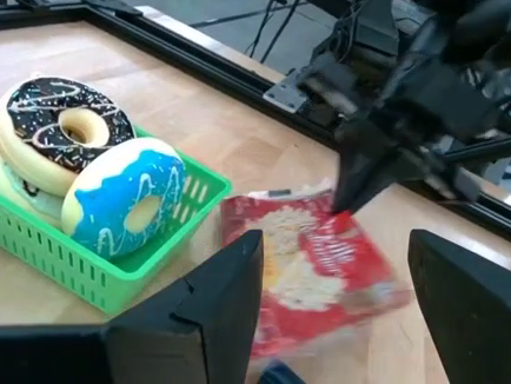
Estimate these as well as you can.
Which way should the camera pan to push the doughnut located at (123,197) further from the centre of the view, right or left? Right.
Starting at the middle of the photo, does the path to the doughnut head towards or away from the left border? Towards.
